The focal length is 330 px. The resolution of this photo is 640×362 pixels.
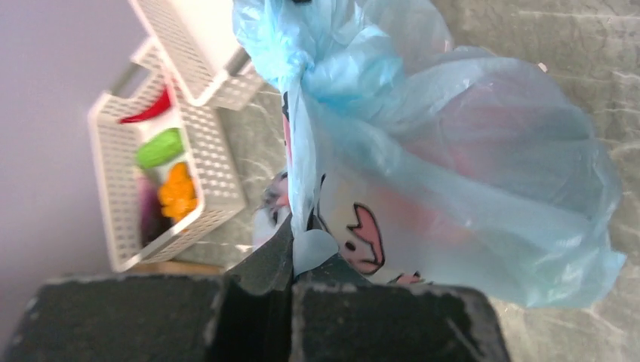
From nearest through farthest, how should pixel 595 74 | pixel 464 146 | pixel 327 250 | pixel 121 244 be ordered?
pixel 327 250 < pixel 464 146 < pixel 595 74 < pixel 121 244

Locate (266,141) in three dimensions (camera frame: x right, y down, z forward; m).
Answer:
(-0.072, -0.056, 0.443)

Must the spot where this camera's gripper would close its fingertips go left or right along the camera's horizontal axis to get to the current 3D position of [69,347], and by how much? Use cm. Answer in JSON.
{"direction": "left", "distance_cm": 1.7}

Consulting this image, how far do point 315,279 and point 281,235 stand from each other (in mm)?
38

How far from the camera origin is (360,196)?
15.2 cm

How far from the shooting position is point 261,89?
0.458 m

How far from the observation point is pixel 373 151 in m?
0.157

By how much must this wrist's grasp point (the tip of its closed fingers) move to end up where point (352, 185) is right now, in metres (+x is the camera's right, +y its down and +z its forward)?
(0.022, -0.016, 0.001)

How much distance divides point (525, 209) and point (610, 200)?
0.084m

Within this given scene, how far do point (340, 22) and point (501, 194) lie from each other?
0.420 ft

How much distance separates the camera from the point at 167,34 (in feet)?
1.563

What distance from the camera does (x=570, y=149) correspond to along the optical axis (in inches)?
8.11

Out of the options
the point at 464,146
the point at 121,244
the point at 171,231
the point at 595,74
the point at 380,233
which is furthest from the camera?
the point at 121,244

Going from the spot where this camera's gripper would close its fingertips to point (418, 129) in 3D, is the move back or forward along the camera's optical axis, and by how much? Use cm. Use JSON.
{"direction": "forward", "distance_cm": 2.7}

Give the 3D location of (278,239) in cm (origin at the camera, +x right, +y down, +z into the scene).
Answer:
(-1.4, 1.9, 10.9)

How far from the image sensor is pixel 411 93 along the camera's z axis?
0.573 ft

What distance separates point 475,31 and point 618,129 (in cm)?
14.6

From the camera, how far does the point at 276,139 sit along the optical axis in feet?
1.420

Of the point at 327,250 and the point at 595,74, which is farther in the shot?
the point at 595,74

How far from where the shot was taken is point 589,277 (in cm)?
20.7

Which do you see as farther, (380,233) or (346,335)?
(380,233)

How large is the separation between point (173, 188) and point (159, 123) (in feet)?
0.492

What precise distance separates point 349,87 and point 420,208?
0.072 metres

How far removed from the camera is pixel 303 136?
12.6 centimetres

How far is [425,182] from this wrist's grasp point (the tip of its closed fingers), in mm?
65

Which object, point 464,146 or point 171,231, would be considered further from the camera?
point 171,231

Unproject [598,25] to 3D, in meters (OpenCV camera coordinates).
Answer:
(0.226, -0.127, 0.260)
